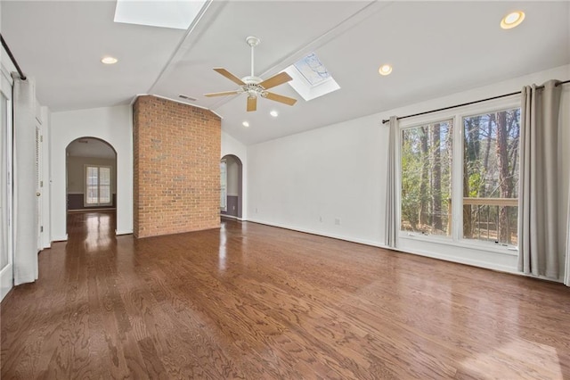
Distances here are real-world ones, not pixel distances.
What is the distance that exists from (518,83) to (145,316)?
5.14 metres

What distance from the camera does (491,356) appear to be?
1722 mm

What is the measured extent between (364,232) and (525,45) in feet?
11.5

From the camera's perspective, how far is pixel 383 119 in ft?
15.3

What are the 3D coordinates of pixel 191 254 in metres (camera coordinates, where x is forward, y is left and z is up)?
(4.11, 1.56, -1.07)

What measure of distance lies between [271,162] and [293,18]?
15.1ft

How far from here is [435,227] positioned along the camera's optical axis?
4.18m

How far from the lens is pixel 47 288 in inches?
107

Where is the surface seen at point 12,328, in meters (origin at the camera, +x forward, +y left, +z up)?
(1.95, 2.16, -1.09)

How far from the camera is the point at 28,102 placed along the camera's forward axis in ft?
9.11

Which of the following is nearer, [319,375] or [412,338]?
[319,375]

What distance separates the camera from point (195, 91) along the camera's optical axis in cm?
507

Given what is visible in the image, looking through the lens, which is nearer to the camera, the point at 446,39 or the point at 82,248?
the point at 446,39

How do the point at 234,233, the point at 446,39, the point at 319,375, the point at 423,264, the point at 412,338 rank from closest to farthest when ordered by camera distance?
the point at 319,375
the point at 412,338
the point at 446,39
the point at 423,264
the point at 234,233

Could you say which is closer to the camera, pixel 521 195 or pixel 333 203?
pixel 521 195

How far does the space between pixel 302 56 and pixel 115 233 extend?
5604 mm

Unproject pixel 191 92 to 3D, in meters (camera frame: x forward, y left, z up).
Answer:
(5.13, 1.93, 2.02)

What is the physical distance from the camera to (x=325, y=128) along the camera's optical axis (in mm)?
5742

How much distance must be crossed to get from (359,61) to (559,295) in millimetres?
3649

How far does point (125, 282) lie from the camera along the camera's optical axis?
2936 mm

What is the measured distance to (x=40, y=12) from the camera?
218cm

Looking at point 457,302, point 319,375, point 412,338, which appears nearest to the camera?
point 319,375

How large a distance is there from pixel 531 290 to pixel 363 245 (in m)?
2.41
